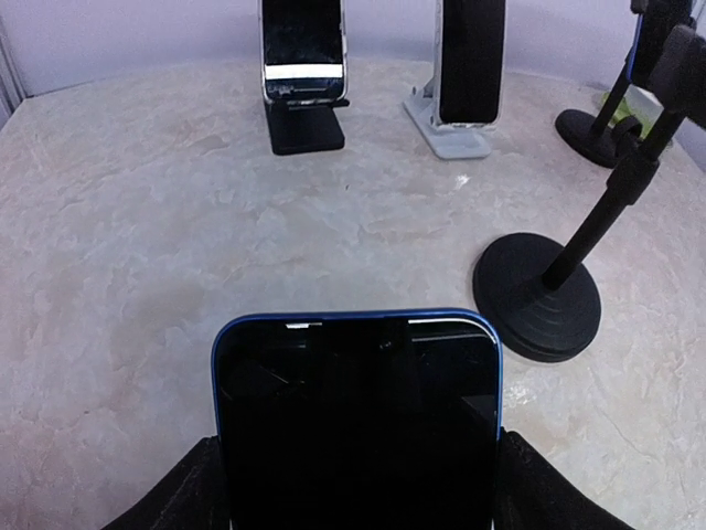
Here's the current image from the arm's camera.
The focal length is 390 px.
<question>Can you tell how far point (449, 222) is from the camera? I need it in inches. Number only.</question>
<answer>12.7</answer>
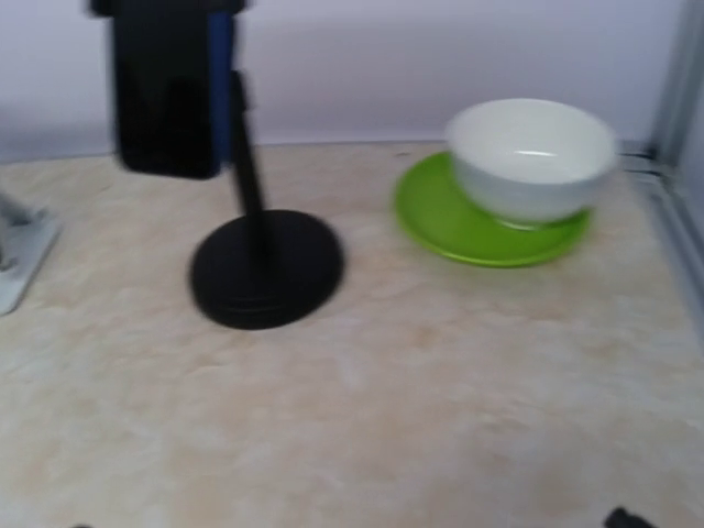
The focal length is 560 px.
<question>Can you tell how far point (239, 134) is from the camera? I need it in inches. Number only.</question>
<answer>12.2</answer>
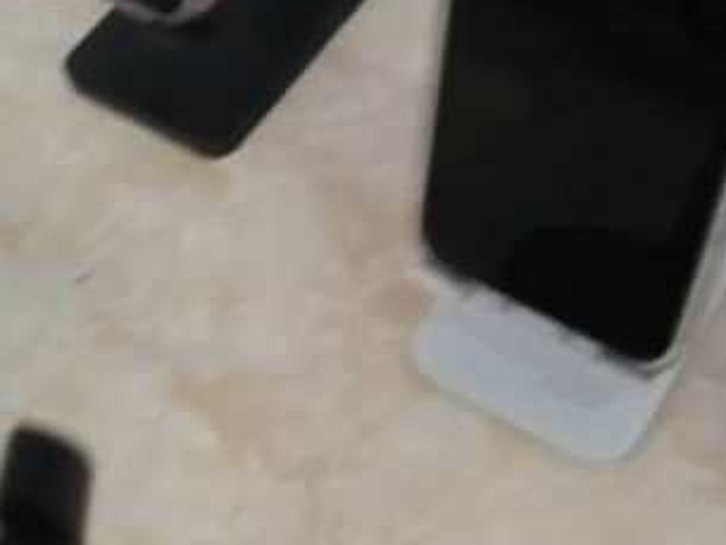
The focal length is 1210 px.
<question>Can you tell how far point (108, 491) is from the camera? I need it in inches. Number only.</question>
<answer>12.6</answer>
